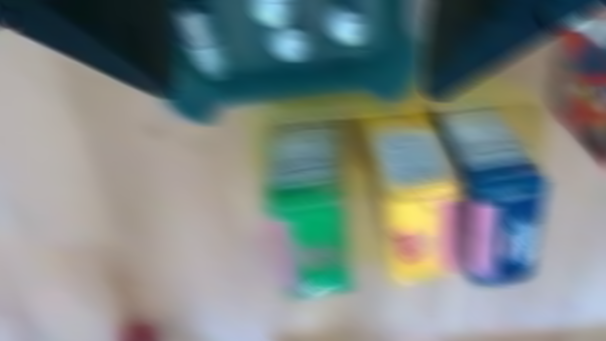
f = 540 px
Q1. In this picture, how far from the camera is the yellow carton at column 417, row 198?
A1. About 28.0 centimeters.

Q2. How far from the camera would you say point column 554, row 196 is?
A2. About 44.1 centimeters.

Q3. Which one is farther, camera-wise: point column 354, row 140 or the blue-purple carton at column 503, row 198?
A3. Point column 354, row 140.

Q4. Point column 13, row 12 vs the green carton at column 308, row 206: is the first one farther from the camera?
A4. No.

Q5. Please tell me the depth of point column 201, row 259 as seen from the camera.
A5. About 46.8 centimeters.

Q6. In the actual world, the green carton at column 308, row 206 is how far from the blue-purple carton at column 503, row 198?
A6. About 10.5 centimeters.

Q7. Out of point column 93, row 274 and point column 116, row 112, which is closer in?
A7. Point column 116, row 112.

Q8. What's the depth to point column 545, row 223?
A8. About 45.7 centimeters.

